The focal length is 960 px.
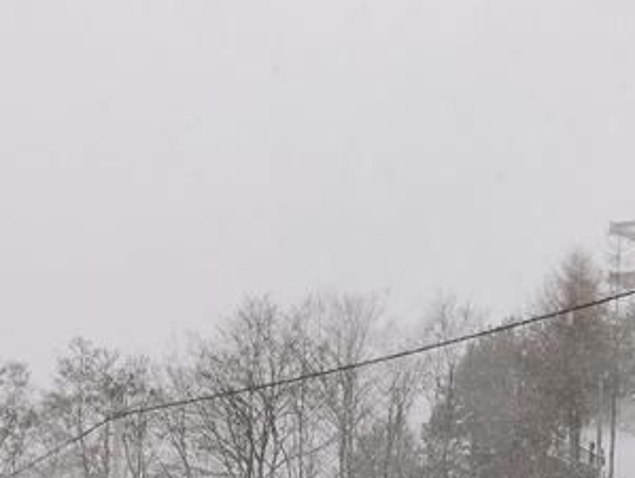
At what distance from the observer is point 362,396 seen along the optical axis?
27462mm

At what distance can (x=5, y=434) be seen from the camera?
26.1 metres

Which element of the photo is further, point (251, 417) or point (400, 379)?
point (400, 379)

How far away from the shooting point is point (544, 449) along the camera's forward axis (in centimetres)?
2608

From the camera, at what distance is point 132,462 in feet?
94.0

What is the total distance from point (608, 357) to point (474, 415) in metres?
6.75

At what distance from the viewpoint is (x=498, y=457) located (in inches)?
1060

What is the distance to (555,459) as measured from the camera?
2681 cm

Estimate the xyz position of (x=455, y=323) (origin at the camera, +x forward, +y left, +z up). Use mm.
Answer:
(34968, -5113, -3140)

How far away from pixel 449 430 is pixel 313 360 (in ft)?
15.8

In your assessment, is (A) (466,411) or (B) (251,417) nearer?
(B) (251,417)

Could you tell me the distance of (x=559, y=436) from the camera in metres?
29.0

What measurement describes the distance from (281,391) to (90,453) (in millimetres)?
6233

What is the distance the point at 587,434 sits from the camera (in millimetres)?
40539

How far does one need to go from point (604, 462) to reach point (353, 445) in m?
9.64

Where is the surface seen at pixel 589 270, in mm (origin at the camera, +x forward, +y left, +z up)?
(38254, -11146, -1320)

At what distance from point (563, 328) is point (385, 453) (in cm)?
800

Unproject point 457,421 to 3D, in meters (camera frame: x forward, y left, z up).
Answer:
(29.61, -4.39, -5.70)

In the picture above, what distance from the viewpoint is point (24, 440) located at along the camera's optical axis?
86.9 feet

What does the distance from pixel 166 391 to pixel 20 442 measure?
4173mm
